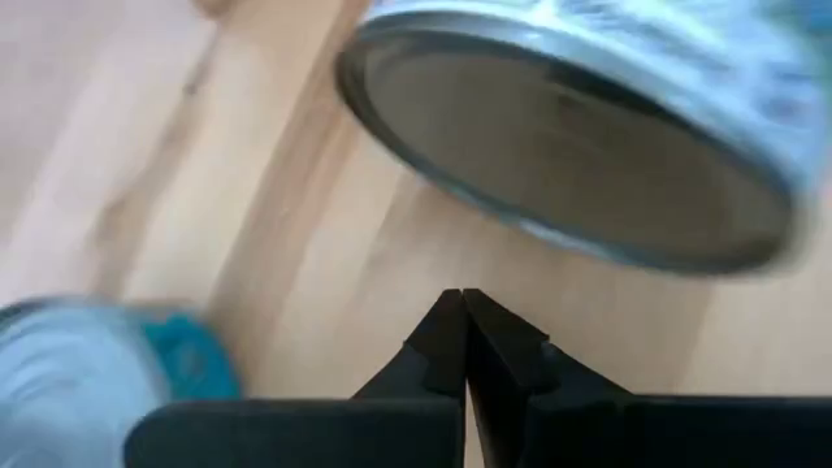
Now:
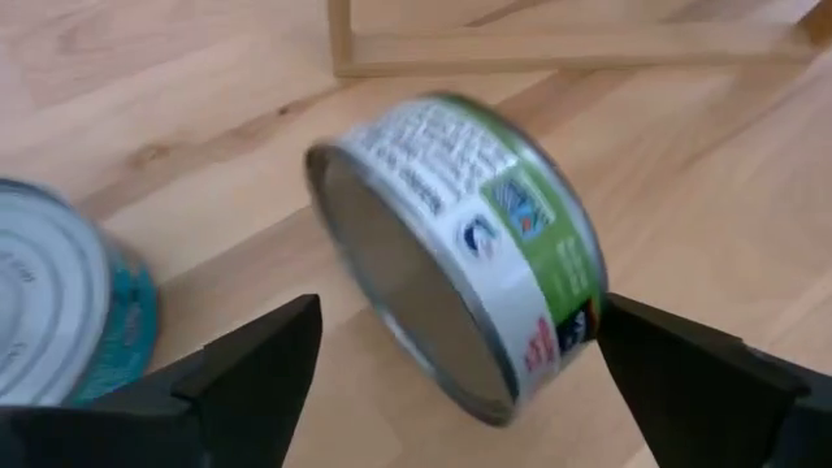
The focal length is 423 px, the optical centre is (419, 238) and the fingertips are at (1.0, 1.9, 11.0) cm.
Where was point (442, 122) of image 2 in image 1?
out of view
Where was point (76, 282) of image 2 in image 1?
[116, 362]
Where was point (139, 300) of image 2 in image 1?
[186, 342]
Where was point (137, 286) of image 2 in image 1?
[176, 332]
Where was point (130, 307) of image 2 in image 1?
[177, 352]
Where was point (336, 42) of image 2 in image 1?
out of view
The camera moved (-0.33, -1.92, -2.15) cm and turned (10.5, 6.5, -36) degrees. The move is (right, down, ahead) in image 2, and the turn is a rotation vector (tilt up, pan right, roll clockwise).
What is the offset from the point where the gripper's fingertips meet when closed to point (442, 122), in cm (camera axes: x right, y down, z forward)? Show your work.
Match in image 1: out of view, so can't triangulate
Depth by eye ≈ 9.4 cm
Right of the camera = (x - centre x) × depth / focal length = (442 - 419) × 9.4 / 423 = 0.5 cm
Down from the camera = (y - centre y) × depth / focal length = (122 - 238) × 9.4 / 423 = -2.6 cm
From the fingertips = (right, down, depth) - fingertips = (0.5, -2.6, 9.4) - (1.0, 1.9, 11.0) = (-0.5, -4.5, -1.6) cm
Between the fingers? no
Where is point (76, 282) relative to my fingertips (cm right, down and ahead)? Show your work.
Match in image 1: (116, 362)
Lens distortion: small
Without the rotation = (116, 362) rotated by (-10.5, -6.5, 36) degrees = (-15, 211)
Shift in x = -15 - 76 = -91 px
Pixels from centre = -15 - 419 = -434 px
Depth = (focal length × move right - pixels from centre × move ahead) / shift = (423 × (-0.33) - (-434) × (-2.15)) / (-91) = (-139.59 - 933.1) / (-91) = -1072.69 / (-91) = 11.8 cm
Right of the camera ≈ -9.7 cm
Down from the camera ≈ 1.3 cm
From the fingertips = (right, down, depth) - fingertips = (-9.7, 1.3, 11.8) - (1.0, 1.9, 11.0) = (-10.7, -0.6, 0.8) cm
Between the fingers? no
